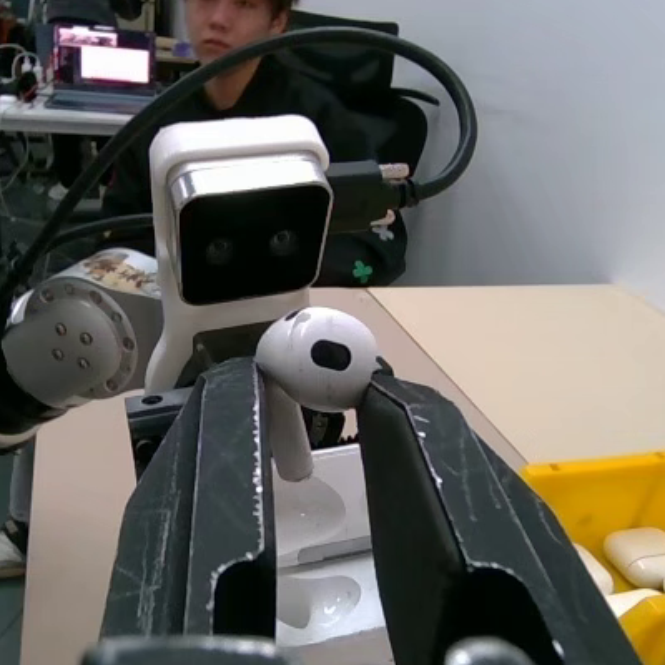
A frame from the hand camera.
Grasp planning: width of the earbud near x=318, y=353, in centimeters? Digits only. 1.7
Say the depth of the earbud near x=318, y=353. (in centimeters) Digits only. 9.7
